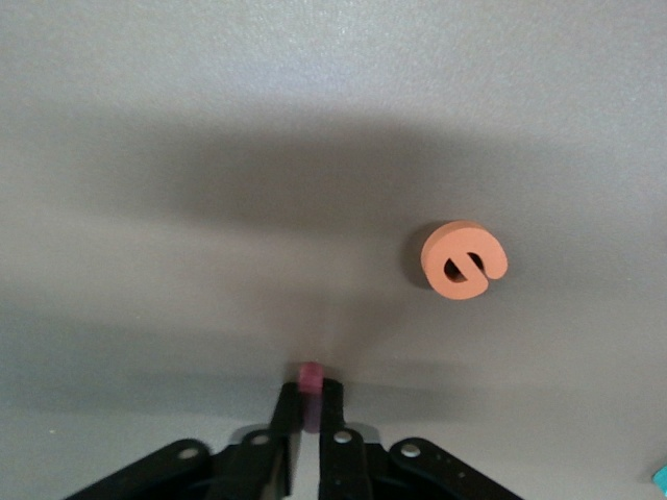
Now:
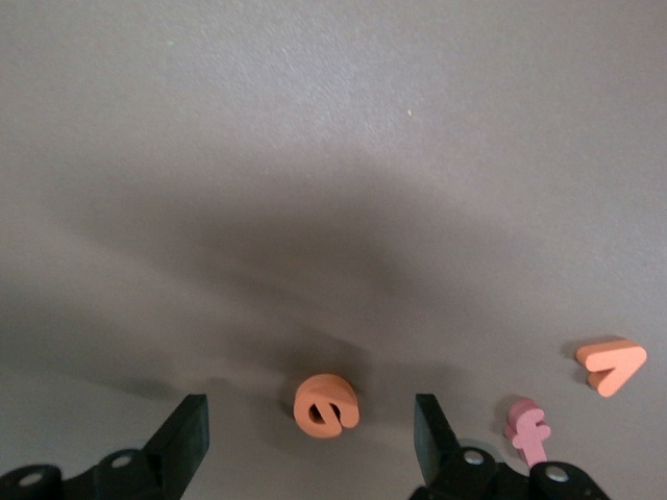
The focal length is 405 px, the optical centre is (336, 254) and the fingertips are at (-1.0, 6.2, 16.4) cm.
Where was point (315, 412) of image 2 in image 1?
[452, 268]
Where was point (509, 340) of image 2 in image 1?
out of view
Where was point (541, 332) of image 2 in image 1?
out of view
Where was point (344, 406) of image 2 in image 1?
[486, 253]
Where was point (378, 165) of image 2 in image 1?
out of view
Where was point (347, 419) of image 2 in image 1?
[493, 268]
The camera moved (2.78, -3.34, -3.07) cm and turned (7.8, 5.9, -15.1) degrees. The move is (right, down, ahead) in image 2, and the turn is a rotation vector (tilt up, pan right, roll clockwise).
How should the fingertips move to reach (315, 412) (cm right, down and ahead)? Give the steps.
Same point in image 1: (452, 268)
Lens distortion: small
With the camera's turn undone = (452, 268) rotated by (-7.8, -5.9, 15.1) degrees = (395, 347)
Disparity in x = 395 - 315 = 80 px
Pixels from centre = 395 - 336 = 59 px
Depth = (focal length * move right - pixels from centre * move ahead) / disparity = (405 * 2.78 - 59 * (-3.07)) / 80 = (1125.9 - (-181.13)) / 80 = 1307.03 / 80 = 16.3 cm
Right of the camera = (x - centre x) * depth / focal length = (315 - 336) * 16.3 / 405 = -0.8 cm
Down from the camera = (y - centre y) * depth / focal length = (412 - 254) * 16.3 / 405 = 6.4 cm
From the fingertips = (right, down, depth) - fingertips = (-0.8, 6.4, 16.3) - (-1.0, 6.2, 16.4) = (0.2, 0.2, -0.1) cm
If I closed now, would that point be between the fingertips? yes
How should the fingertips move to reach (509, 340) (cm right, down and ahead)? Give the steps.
Same point in image 1: out of view, so can't triangulate
Estimated depth: about 16.6 cm
Right of the camera = (x - centre x) * depth / focal length = (509 - 336) * 16.6 / 405 = 7.1 cm
Down from the camera = (y - centre y) * depth / focal length = (340 - 254) * 16.6 / 405 = 3.5 cm
From the fingertips = (right, down, depth) - fingertips = (7.1, 3.5, 16.6) - (-1.0, 6.2, 16.4) = (8.1, -2.7, 0.2) cm
If I closed now, would that point be between the fingertips? no
